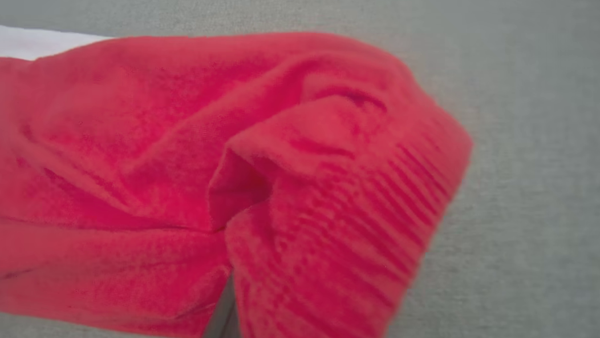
> closest to cam between pixel [326, 4] and pixel [554, 237]?
pixel [554, 237]
> Along the viewing direction, how far away is pixel [403, 37]?
approx. 15.3 cm
> At what distance from the camera does pixel [547, 293] appear?
approx. 9.5 cm
> Which object lies further away from the lens, pixel [591, 242] or pixel [90, 119]?
pixel [90, 119]
> Camera-to-pixel [523, 274] range?
approx. 9.8 cm
